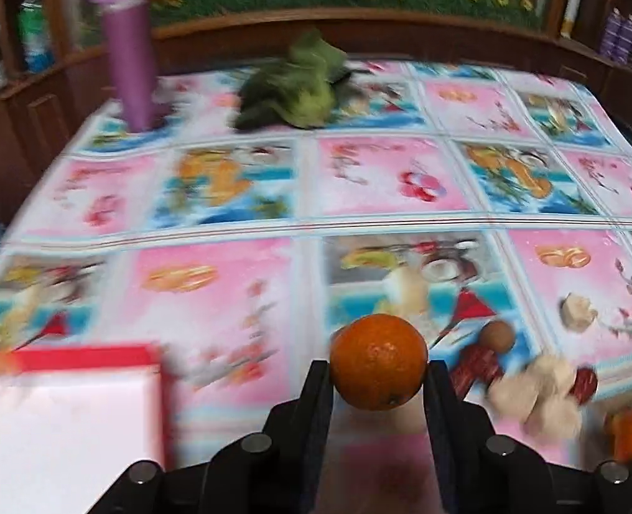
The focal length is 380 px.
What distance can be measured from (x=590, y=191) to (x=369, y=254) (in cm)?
26.4

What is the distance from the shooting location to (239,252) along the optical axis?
27.0cm

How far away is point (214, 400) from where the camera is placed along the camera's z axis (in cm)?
19.3

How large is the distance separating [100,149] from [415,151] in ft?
1.193

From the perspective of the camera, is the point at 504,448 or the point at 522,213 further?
the point at 522,213

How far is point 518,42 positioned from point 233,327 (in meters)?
1.380

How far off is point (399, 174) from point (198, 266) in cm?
19.0

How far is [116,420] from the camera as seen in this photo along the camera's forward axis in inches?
6.97

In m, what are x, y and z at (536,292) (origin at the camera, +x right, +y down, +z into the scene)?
(0.152, 0.024, 0.233)

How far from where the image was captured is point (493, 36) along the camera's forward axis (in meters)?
1.055

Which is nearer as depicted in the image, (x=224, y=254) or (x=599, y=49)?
(x=224, y=254)

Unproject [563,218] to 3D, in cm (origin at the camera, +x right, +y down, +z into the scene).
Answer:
(21.9, -3.7, 28.9)

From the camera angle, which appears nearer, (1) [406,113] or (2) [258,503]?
(2) [258,503]

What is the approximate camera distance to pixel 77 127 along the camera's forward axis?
1184mm

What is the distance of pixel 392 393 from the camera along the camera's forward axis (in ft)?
0.360

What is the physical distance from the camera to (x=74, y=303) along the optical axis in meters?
0.243

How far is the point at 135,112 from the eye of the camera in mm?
410

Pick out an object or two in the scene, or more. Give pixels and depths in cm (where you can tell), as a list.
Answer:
- purple bottle [128, 47]: 35.5 cm
- red-rimmed white tray [38, 356]
- green leafy vegetable [293, 84]: 34.6 cm
